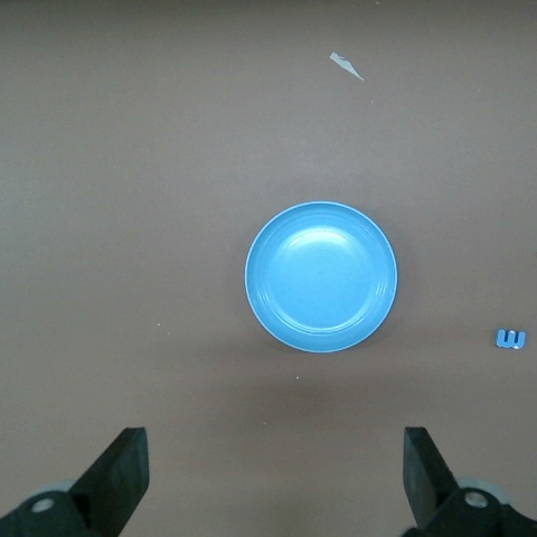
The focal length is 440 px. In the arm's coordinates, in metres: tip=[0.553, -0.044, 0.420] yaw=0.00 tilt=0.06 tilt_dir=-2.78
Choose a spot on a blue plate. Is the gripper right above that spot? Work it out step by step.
Blue plate: pixel (321, 273)
Going straight down, the gripper lands at: (313, 285)
Offset right in the picture ≈ 0.011 m
Offset up in the picture ≈ 0.016 m
Picture right, in the arm's axes = (cos(yaw), sin(yaw)) = (cos(0.00), sin(0.00)) = (1.000, 0.000)
Picture up, in the arm's axes = (-sin(yaw), cos(yaw)) = (0.000, 1.000)
Move = offset right * picture right + offset up * picture up = 0.011 * (1.000, 0.000) + 0.016 * (0.000, 1.000) = (0.011, 0.016) m
Goal = tip + move = (0.553, -0.044) + (0.011, 0.016) = (0.564, -0.028) m
Distance to move = sqrt(0.011^2 + 0.016^2) = 0.019 m
Lined up (within 0.02 m)? 0.019 < 0.02, so yes
